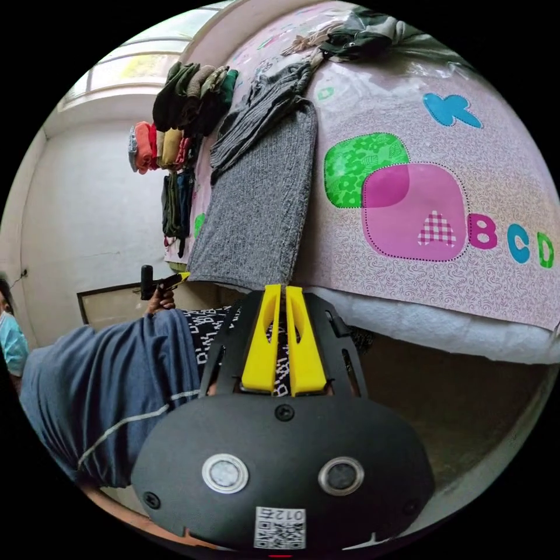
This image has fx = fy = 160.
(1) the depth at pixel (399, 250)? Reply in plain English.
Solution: 19.9 centimetres from the camera.
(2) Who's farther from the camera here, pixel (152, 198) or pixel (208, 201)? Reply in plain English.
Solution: Pixel (152, 198) is further.
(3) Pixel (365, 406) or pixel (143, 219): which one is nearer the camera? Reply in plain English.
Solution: That's pixel (365, 406).
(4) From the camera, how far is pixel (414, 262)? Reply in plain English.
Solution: 18.4 centimetres from the camera.
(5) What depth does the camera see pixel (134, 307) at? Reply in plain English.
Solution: About 225.6 centimetres.
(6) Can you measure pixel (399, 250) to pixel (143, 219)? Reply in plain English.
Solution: About 323.3 centimetres.
